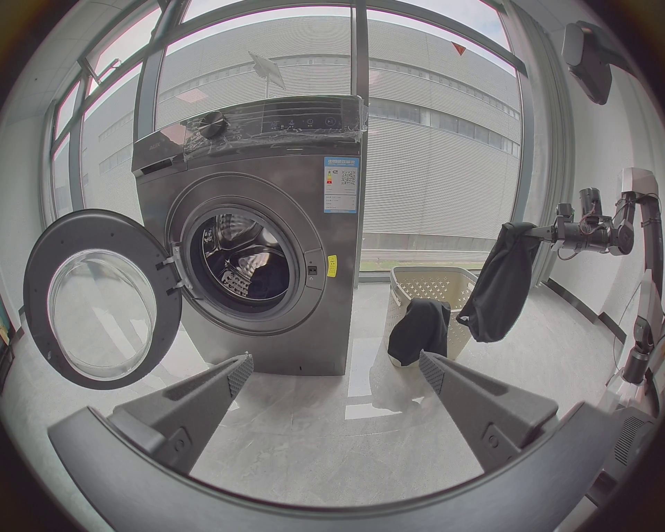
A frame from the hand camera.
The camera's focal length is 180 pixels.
Which is nearer to the camera, would you say: the surface at [389, 311] or the surface at [409, 206]?
Answer:
surface at [389, 311]
Please report how much more distance separates the camera from the surface at [375, 314] than from the surface at [392, 354]. I need it in inches. Round it. Number only.
Answer:
17
Which is farther from the spot the photo was taken from, the surface at [438, 145] or the surface at [493, 288]?
Answer:
surface at [438, 145]
At what distance from the camera does the surface at [393, 168] appear, in inches? Round it. Number only.
Answer:
40
How far is the surface at [409, 206] located from the surface at [375, 314], in inches? Round it. Number only.
Answer:
29
